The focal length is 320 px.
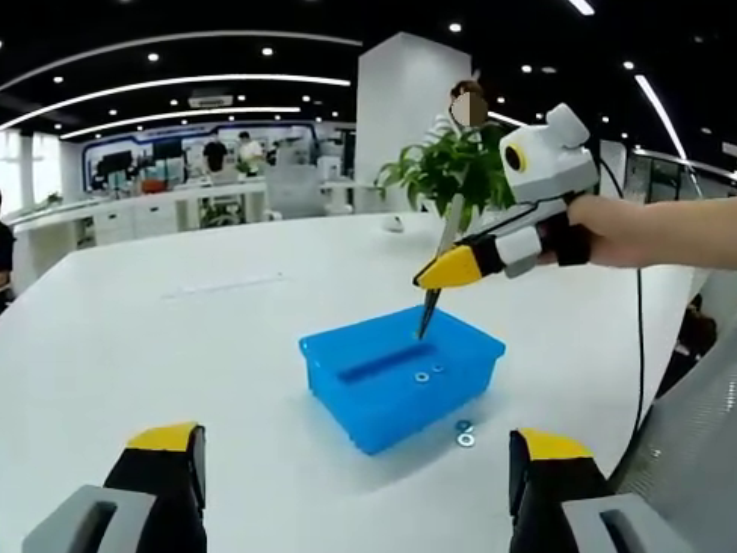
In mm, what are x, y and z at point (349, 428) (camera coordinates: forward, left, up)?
(231, 14, -119)

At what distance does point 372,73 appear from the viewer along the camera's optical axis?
3.006 meters

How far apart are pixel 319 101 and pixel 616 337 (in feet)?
17.841

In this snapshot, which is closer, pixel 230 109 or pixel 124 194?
pixel 124 194

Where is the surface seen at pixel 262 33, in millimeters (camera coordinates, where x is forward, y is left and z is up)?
(2811, 1239, 2877)

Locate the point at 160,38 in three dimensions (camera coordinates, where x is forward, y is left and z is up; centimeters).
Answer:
(228.4, 235.7, 274.2)

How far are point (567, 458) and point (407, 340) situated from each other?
29.0cm

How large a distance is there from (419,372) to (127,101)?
6.017 meters

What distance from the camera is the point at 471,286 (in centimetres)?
57.7

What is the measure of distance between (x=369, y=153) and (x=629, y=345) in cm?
328.0

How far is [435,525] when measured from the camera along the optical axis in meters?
0.163

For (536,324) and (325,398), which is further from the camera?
(536,324)

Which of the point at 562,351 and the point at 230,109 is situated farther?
the point at 230,109

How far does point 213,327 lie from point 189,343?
4.9cm

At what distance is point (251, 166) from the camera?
4.178m

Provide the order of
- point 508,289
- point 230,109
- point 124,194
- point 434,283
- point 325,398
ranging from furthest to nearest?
point 230,109 > point 124,194 > point 508,289 > point 325,398 > point 434,283

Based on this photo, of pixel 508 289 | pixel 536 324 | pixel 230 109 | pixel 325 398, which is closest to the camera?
pixel 325 398

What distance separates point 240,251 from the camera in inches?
29.29

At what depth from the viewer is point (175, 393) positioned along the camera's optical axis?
0.266 metres

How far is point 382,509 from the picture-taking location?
176 millimetres

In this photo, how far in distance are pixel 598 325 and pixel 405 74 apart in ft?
9.715

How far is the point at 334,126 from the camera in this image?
16.180ft

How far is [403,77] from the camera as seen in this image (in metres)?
2.611
